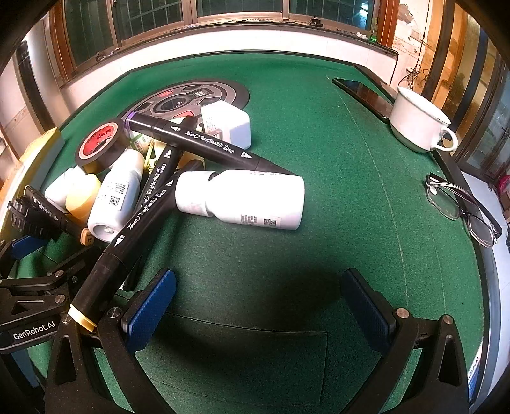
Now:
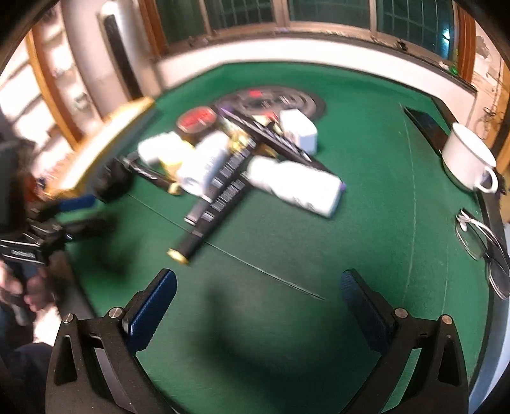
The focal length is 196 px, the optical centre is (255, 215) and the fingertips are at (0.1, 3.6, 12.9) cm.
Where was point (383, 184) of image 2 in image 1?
[341, 167]
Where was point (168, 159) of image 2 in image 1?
[73, 203]
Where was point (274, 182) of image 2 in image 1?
[212, 201]
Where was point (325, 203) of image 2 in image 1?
[291, 213]
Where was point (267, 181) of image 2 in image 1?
[200, 202]
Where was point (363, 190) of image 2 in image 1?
[322, 180]
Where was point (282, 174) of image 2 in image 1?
[222, 189]
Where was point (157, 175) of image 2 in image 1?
[65, 224]
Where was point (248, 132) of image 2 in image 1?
[164, 141]
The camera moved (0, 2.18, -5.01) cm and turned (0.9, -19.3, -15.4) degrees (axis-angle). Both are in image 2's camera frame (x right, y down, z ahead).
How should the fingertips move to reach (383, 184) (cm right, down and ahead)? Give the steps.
Same point in image 1: (341, 167)
Lens distortion: too large to triangulate
Depth by eye ≈ 18.4 cm
Right of the camera ≈ 14.4 cm
Down from the camera ≈ -3.4 cm
From the fingertips = (right, down, depth) − fingertips = (14.4, -3.4, 18.4) − (0.1, 3.6, 12.9) = (14.3, -7.0, 5.5) cm
Is that point where the fingertips would close? no
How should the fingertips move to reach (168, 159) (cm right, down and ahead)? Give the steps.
Same point in image 1: (73, 203)
Lens distortion: too large to triangulate
Depth by eye ≈ 20.0 cm
Right of the camera ≈ -9.9 cm
Down from the camera ≈ -6.3 cm
From the fingertips = (right, down, depth) − fingertips = (-9.9, -6.3, 20.0) − (0.1, 3.6, 12.9) = (-10.0, -9.9, 7.1) cm
Is that point where the fingertips would close? no
